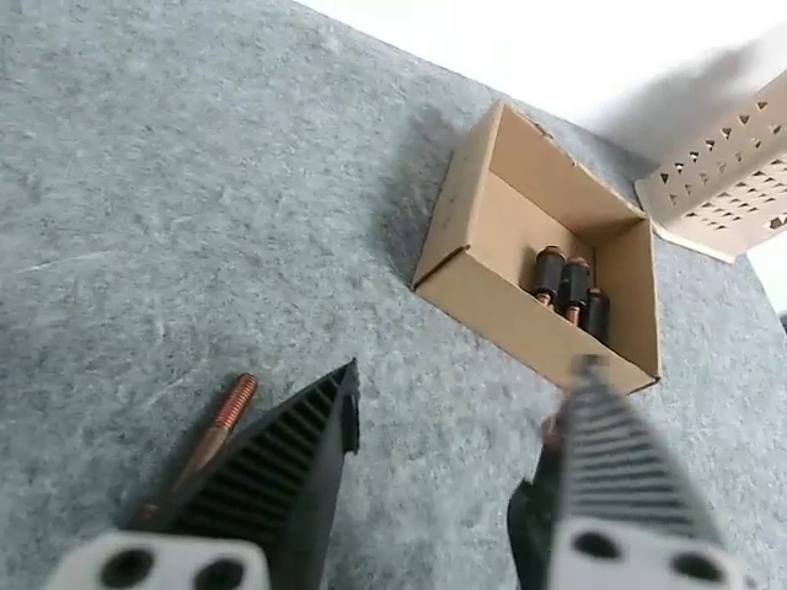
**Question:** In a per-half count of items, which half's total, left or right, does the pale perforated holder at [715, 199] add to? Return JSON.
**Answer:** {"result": "right"}

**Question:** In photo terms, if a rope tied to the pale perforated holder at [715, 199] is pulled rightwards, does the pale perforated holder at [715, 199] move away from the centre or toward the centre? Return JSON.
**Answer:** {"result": "away from the centre"}

